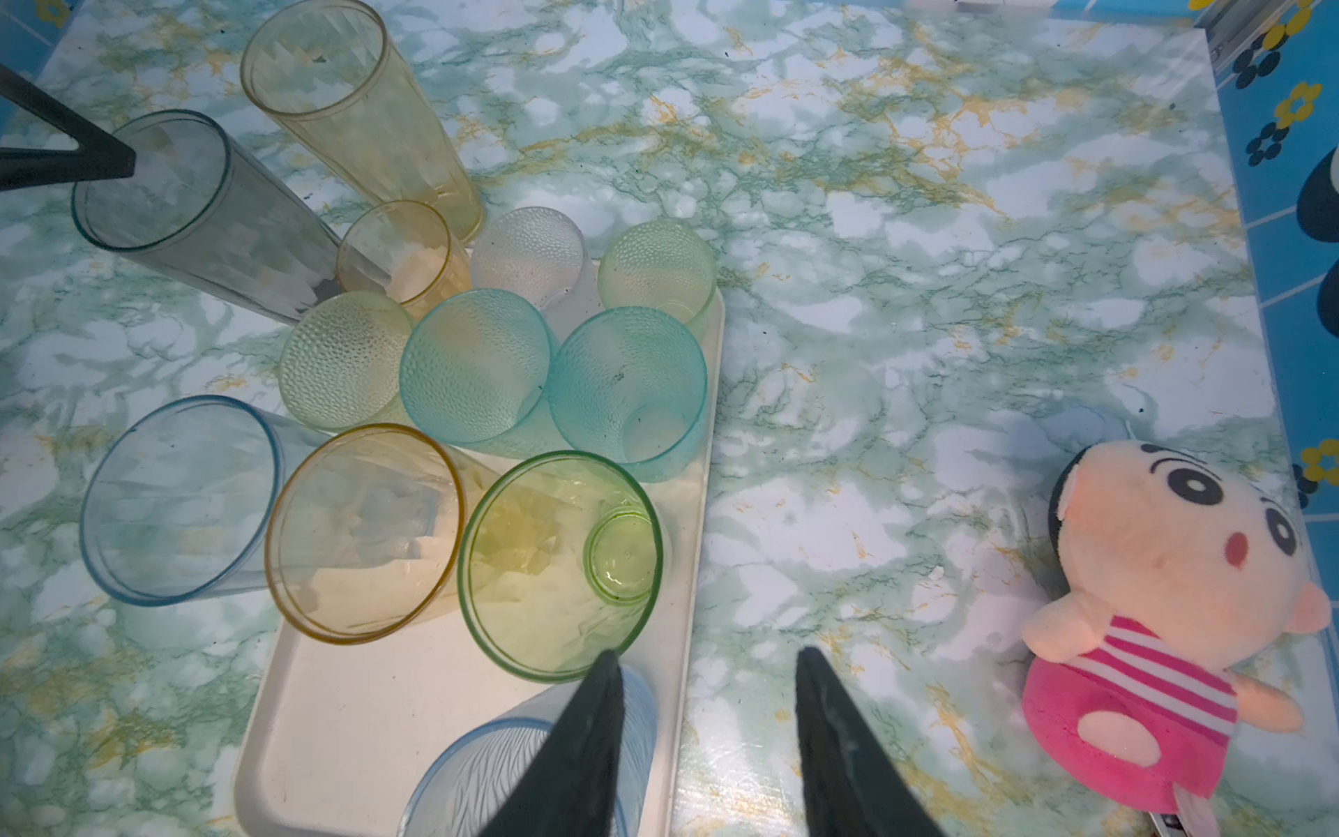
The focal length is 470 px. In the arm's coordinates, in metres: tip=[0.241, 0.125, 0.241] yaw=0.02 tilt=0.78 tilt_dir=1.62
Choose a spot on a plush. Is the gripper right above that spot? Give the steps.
Plush: pixel (1160, 616)
Spot straight below the gripper: (709, 599)
Gap right in the picture ≈ 0.228 m
Gap up in the picture ≈ -0.005 m
Picture right, in the arm's axes = (cos(yaw), sin(yaw)) = (cos(0.02), sin(0.02)) = (1.000, 0.020)
Picture up, in the arm's axes = (-sin(yaw), cos(yaw)) = (-0.020, 1.000)
Move = gap right × picture right + gap up × picture up = 0.228 × (1.000, 0.020) + (-0.005) × (-0.020, 1.000) = (0.228, 0.000) m
Goal = tip + move = (0.241, 0.125) + (0.228, 0.000) = (0.469, 0.125) m
Length of the move = √(0.228² + 0.000²) = 0.228 m
Lined up (within 0.02 m)? 0.228 ≥ 0.02, so no
